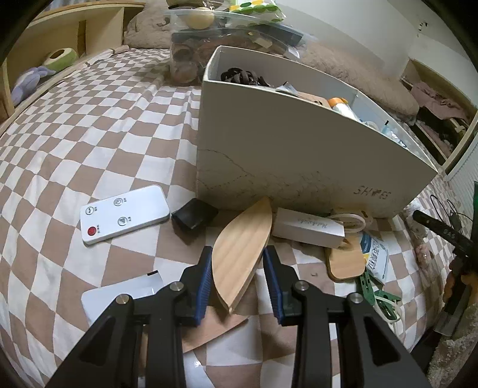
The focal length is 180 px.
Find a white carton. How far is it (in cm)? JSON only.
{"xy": [308, 228], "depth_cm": 14.5}
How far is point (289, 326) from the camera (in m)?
0.11
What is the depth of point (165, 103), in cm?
28.2
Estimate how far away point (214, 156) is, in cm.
12.2
